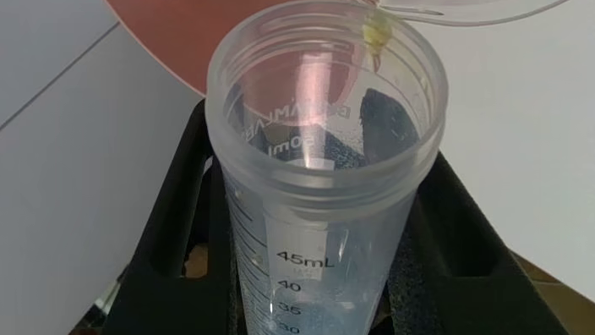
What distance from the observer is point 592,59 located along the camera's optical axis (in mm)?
228

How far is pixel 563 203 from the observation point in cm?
30.9

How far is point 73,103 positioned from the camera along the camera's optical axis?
420 millimetres

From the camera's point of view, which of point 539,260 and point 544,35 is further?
point 539,260

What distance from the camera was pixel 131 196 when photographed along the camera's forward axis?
61.0cm

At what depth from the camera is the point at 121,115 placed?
49.4 centimetres

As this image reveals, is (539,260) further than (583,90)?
Yes

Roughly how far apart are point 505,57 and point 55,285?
489 mm

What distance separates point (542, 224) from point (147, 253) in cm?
30.3

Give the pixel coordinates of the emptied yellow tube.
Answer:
(326, 166)

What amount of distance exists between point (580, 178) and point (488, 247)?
231 mm

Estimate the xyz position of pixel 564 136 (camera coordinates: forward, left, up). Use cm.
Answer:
(27.0, -12.8, 1.5)

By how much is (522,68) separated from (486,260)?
0.193 metres

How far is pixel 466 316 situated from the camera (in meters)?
0.074

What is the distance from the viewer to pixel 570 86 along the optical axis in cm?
24.5

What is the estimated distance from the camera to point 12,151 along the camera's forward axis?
385mm

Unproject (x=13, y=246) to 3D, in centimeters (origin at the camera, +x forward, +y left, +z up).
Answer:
(45.5, 24.4, -6.8)

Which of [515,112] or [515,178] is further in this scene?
[515,178]
